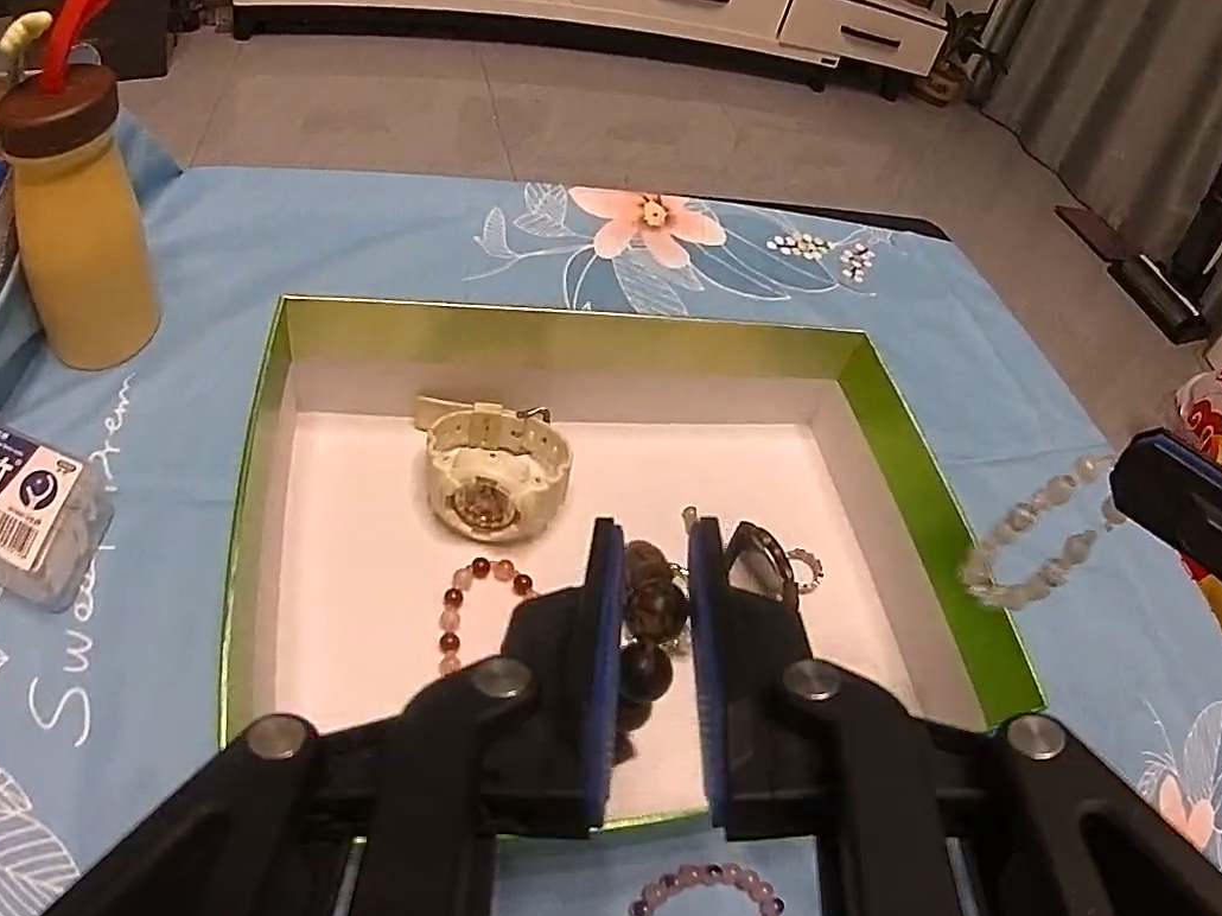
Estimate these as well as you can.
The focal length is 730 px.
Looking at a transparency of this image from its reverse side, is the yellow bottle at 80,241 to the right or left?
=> right
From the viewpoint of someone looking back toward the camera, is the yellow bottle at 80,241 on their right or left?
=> right
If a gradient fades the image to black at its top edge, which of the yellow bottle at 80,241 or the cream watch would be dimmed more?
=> the yellow bottle
